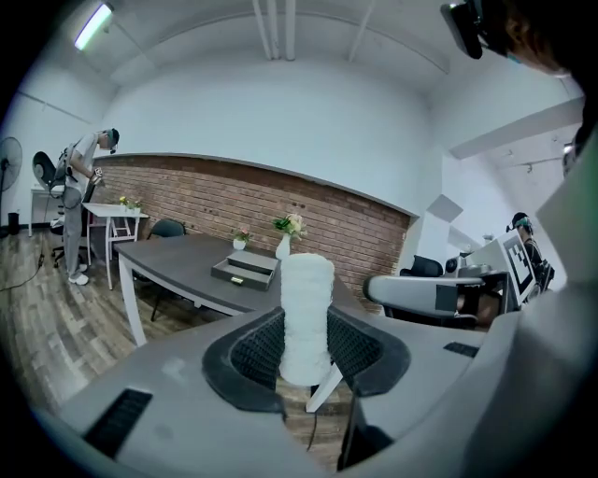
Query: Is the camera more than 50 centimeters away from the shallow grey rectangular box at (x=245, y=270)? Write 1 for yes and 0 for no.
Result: 1
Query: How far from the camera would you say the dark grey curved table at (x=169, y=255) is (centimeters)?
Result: Around 51.9 centimeters.
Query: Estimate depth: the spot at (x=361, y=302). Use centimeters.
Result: Around 123.1 centimeters.
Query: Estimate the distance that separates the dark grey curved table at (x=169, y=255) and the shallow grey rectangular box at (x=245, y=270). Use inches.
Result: Around 14.8 inches.
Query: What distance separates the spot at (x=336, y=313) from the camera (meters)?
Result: Around 0.089 meters.
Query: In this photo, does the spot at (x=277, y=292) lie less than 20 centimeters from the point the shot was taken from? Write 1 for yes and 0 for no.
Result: 0
